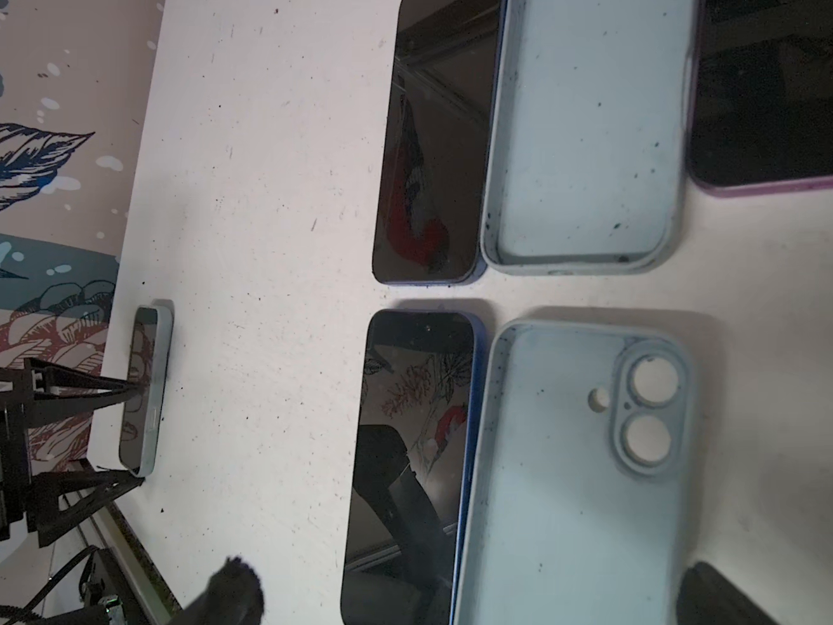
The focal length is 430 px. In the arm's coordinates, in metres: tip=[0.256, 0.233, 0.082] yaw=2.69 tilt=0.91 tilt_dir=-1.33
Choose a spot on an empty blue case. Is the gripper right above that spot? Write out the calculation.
Empty blue case: at (577, 526)
Going straight down, the gripper lands at: (591, 528)
Gap right in the image ≈ -0.005 m
Gap up in the image ≈ 0.000 m
Image right, in the arm's axes = (cos(yaw), sin(yaw)) = (cos(2.69), sin(2.69)) = (-0.900, 0.436)
Image up, in the arm's axes = (-sin(yaw), cos(yaw)) = (-0.436, -0.900)
Move = gap right · image right + gap up · image up = -0.005 · (-0.900, 0.436) + 0.000 · (-0.436, -0.900) = (0.005, -0.002) m
Goal = tip + move = (0.256, 0.233) + (0.005, -0.002) = (0.261, 0.231) m
Distance to move = √(0.005² + (-0.002)²) = 0.005 m
Lined up (within 0.02 m)? 0.005 < 0.02, so yes
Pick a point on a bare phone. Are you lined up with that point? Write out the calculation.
Bare phone: at (412, 493)
Going straight down, the gripper lands at: (591, 528)
Gap right in the image ≈ -0.079 m
Gap up in the image ≈ 0.005 m
Image right, in the arm's axes = (cos(yaw), sin(yaw)) = (cos(2.69), sin(2.69)) = (-0.900, 0.436)
Image up, in the arm's axes = (-sin(yaw), cos(yaw)) = (-0.436, -0.900)
Move = gap right · image right + gap up · image up = -0.079 · (-0.900, 0.436) + 0.005 · (-0.436, -0.900) = (0.069, -0.039) m
Goal = tip + move = (0.256, 0.233) + (0.069, -0.039) = (0.325, 0.194) m
Distance to move = √(0.069² + (-0.039)²) = 0.079 m
Lined up (within 0.02 m)? 0.079 ≥ 0.02, so no
